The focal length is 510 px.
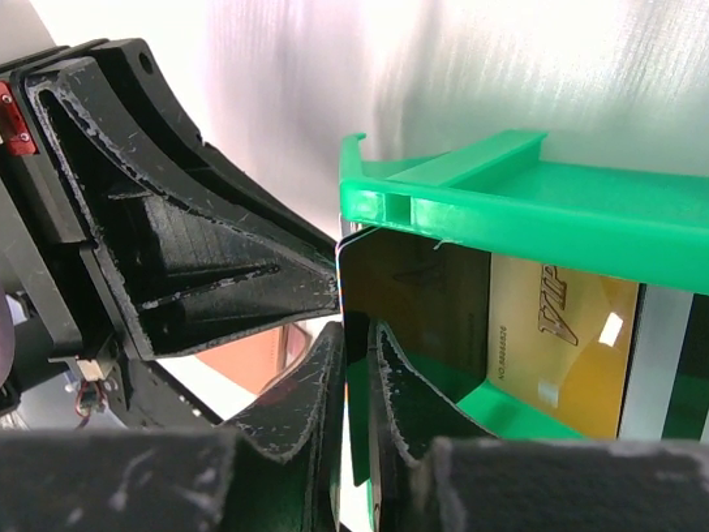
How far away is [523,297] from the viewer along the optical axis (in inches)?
7.35

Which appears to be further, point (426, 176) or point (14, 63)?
point (14, 63)

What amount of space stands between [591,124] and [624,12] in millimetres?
32

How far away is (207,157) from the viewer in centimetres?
18.6

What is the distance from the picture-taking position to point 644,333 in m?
0.155

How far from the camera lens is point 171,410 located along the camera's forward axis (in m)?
0.443

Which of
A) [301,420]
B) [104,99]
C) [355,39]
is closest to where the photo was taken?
[301,420]

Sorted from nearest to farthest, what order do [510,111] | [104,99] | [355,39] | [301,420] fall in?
1. [301,420]
2. [104,99]
3. [510,111]
4. [355,39]

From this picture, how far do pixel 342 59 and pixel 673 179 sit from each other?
12.8 centimetres

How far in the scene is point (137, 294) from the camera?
6.82 inches

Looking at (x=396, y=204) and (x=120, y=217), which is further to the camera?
(x=120, y=217)

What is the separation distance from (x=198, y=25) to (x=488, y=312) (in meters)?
0.194

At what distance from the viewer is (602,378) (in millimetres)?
172

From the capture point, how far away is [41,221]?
158 mm

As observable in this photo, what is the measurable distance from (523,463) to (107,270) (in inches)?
6.36

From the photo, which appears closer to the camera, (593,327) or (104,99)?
(104,99)

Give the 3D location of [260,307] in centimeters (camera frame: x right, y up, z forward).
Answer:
(-3.5, -1.5, 19.0)

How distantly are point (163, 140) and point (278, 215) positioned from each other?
47mm

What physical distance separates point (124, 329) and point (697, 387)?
182 mm

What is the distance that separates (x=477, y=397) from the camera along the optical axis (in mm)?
206

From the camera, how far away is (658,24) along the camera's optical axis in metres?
0.134

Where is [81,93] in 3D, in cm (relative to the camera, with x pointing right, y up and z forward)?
(-7.5, 4.8, 14.2)

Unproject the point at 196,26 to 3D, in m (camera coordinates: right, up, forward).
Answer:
(-0.078, 0.118, 0.252)
